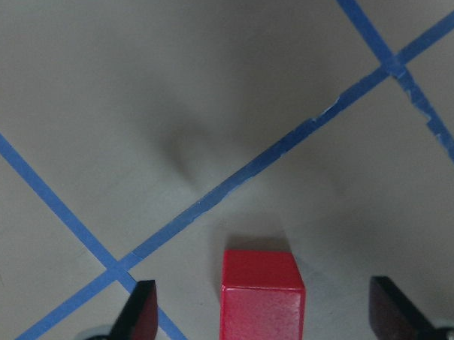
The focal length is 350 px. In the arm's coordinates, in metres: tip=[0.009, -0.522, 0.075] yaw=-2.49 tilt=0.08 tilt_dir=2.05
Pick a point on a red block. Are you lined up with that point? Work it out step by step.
Red block: pixel (261, 290)
Going straight down, the gripper lands at: (253, 223)
Error right in the picture ≈ 0.003 m
Error up in the picture ≈ -0.021 m
Picture right, in the arm's axes = (cos(yaw), sin(yaw)) = (cos(-2.49), sin(-2.49)) = (-0.795, -0.606)
Picture up, in the arm's axes = (-sin(yaw), cos(yaw)) = (0.606, -0.795)
Move = error right × picture right + error up × picture up = 0.003 × (-0.795, -0.606) + (-0.021) × (0.606, -0.795) = (-0.015, 0.015) m
Goal = tip + move = (0.009, -0.522) + (-0.015, 0.015) = (-0.006, -0.507) m
Length of the move = √((-0.015)² + 0.015²) = 0.021 m
Lined up (within 0.02 m)? 0.021 ≥ 0.02, so no
